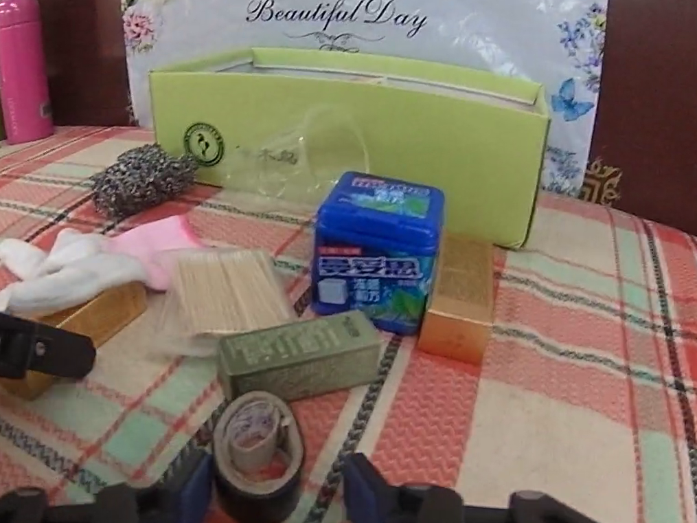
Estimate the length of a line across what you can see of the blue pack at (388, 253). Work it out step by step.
Physical size ≈ 5.3 cm
Endpoints: (315, 238), (434, 264)
Size in the image = √((434 - 315)² + (264 - 238)²) = 122 px
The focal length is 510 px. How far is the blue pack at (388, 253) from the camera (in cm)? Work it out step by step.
Distance from the camera = focal length · physical size / size in the image = 510 · 5.3 / 122 = 22.2 cm
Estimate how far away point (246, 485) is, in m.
0.14
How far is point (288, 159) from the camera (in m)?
0.33
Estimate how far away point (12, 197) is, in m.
0.38
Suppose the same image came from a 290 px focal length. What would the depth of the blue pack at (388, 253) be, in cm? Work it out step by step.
Distance from the camera = focal length · physical size / size in the image = 290 · 5.3 / 122 = 12.6 cm
